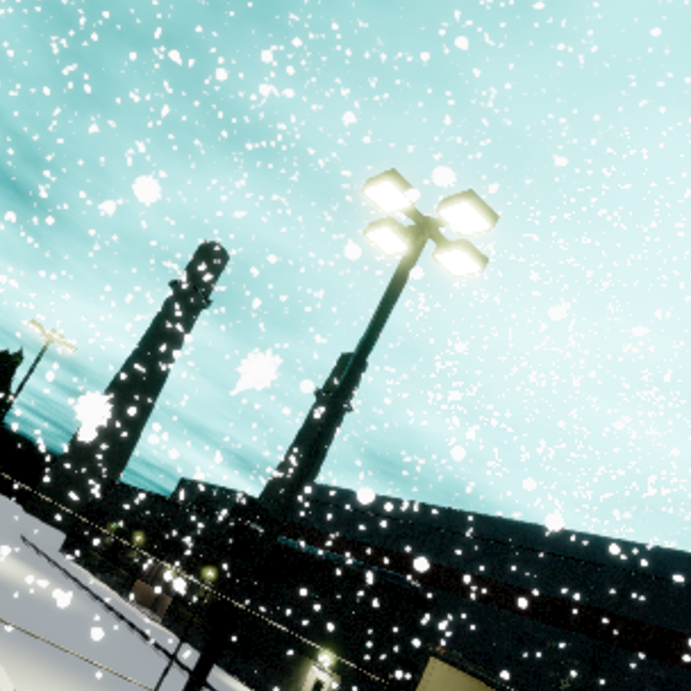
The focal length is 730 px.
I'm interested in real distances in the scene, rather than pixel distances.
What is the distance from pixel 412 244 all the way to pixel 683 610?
17245 mm

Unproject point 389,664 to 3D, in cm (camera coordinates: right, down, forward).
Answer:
(164, 1313, 2955)

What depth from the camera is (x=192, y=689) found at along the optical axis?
379 inches

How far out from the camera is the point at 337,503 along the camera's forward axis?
37773mm

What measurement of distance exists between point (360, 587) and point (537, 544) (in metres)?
8.90

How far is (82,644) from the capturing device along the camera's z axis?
20.2m

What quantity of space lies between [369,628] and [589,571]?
962 cm

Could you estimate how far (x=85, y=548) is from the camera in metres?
57.2

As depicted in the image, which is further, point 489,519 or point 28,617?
point 489,519

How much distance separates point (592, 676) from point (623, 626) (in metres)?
1.88

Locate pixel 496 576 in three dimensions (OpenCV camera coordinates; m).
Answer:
(5.50, 8.99, 28.90)

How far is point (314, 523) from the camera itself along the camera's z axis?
1514 inches

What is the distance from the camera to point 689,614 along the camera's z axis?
77.3 feet

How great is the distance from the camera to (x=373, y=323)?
11990 mm

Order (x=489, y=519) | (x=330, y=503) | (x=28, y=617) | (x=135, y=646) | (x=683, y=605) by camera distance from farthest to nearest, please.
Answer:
(x=330, y=503) > (x=489, y=519) > (x=135, y=646) > (x=683, y=605) > (x=28, y=617)

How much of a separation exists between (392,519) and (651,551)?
12.1 metres

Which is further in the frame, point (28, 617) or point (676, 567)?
point (676, 567)

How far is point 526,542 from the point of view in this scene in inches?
1128

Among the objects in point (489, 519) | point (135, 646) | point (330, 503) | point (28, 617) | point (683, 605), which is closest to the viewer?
point (28, 617)

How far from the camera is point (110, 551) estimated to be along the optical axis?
175 feet

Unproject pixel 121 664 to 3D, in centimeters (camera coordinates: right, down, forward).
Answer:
(-681, 979, 2052)

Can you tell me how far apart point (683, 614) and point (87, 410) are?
24.6m
